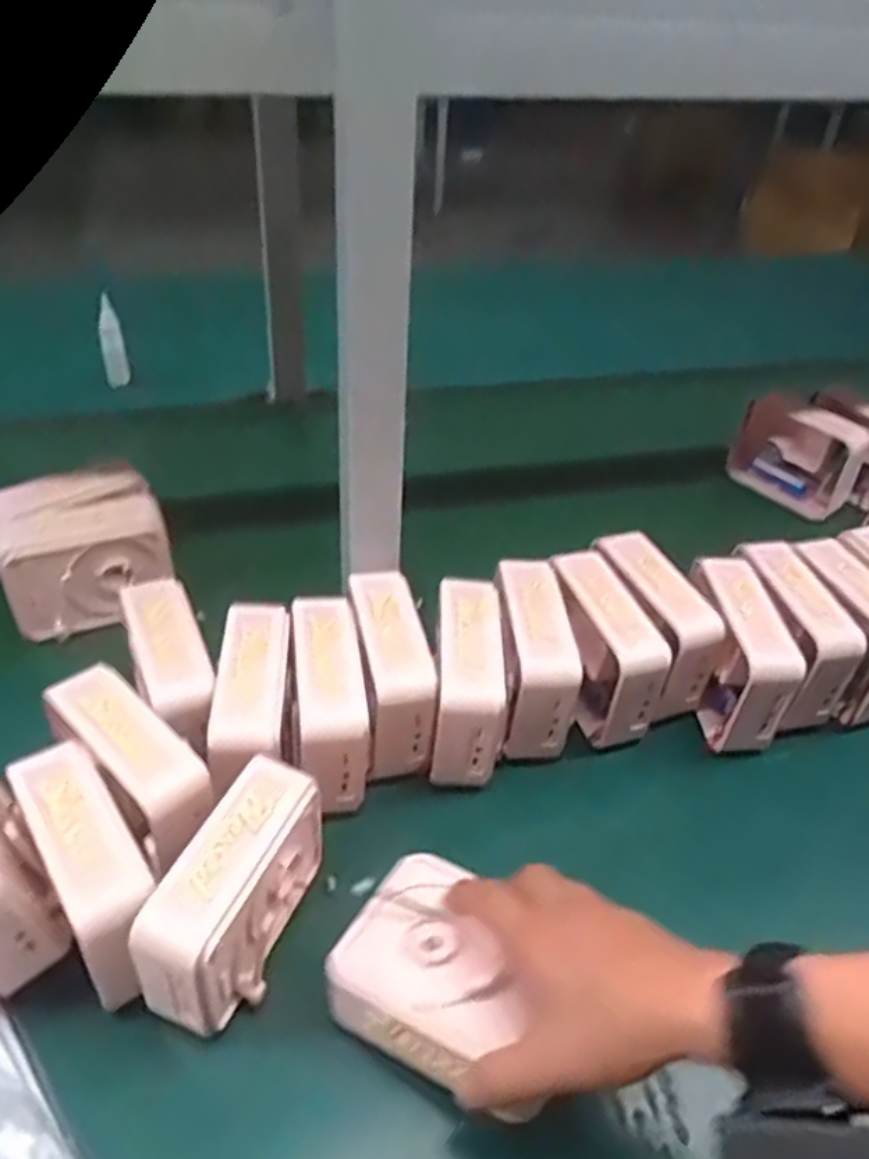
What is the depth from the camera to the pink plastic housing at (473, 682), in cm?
62.1
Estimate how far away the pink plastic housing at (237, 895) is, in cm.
48.3
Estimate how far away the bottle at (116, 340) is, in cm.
101.9
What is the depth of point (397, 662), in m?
0.597
